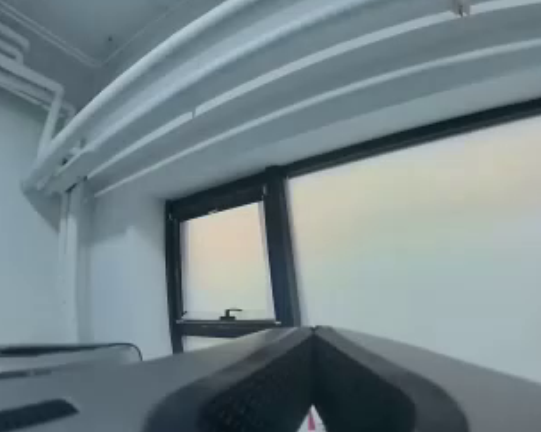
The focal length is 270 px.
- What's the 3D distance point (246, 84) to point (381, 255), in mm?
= 1017
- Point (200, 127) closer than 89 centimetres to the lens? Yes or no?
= No
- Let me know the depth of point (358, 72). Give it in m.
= 1.027
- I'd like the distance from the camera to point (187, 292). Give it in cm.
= 181.1
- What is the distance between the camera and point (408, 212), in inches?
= 45.0
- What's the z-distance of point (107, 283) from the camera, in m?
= 1.830
